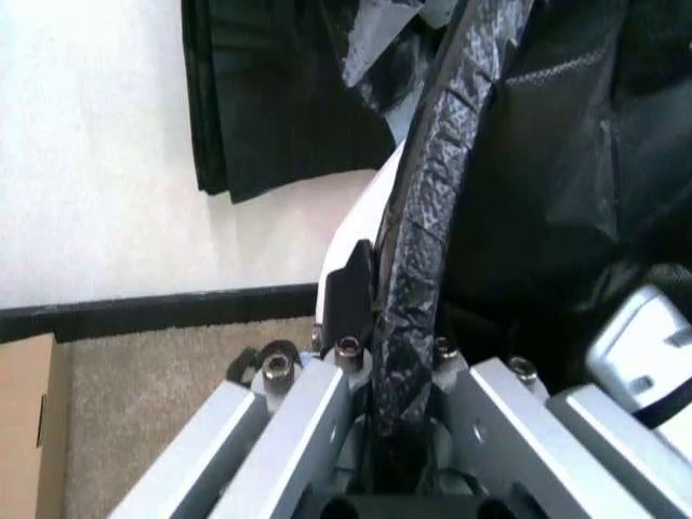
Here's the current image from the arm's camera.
which nearer pixel (175, 336) vs pixel (121, 194):
pixel (121, 194)
nearer the camera, pixel (121, 462) or pixel (361, 77):
pixel (361, 77)
real distance pixel (225, 37) to pixel (202, 168) (millimeters):
107
depth diff pixel (260, 220) - pixel (202, 168) (millimeters):
119
3D dist pixel (121, 194) to pixel (175, 336) (millimeters):
183
